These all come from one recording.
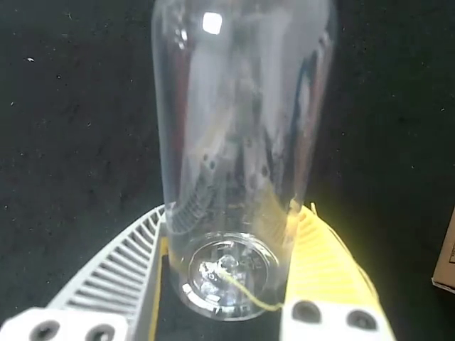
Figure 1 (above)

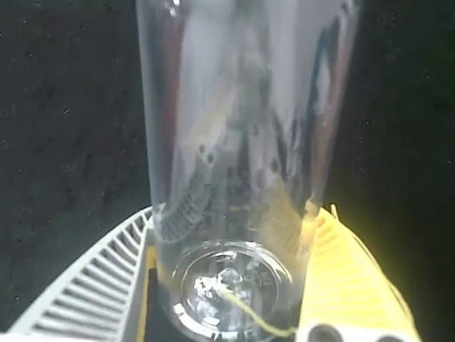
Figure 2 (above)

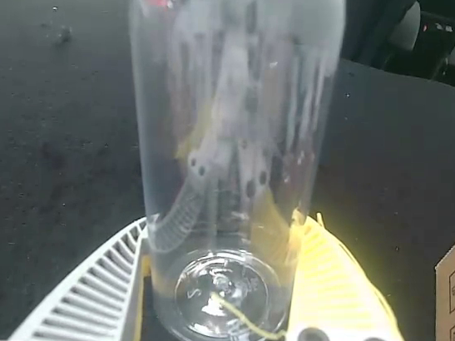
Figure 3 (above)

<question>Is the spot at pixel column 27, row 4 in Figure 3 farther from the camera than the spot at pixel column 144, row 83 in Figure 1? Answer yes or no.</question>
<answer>Yes</answer>
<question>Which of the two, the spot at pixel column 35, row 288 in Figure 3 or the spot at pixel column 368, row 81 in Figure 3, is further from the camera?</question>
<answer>The spot at pixel column 368, row 81 in Figure 3</answer>
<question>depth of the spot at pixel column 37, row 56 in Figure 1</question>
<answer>325 mm</answer>
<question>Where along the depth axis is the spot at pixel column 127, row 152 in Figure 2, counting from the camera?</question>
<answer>278 mm</answer>
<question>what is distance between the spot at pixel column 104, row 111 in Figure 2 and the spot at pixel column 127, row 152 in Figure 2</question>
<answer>39 mm</answer>
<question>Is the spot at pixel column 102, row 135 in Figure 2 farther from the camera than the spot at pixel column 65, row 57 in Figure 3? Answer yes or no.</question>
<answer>No</answer>
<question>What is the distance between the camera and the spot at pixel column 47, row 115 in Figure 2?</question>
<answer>300 mm</answer>
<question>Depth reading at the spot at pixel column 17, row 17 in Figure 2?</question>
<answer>326 mm</answer>
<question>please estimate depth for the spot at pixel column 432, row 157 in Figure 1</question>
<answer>226 mm</answer>
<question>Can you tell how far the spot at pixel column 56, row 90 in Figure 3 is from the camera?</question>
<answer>352 mm</answer>
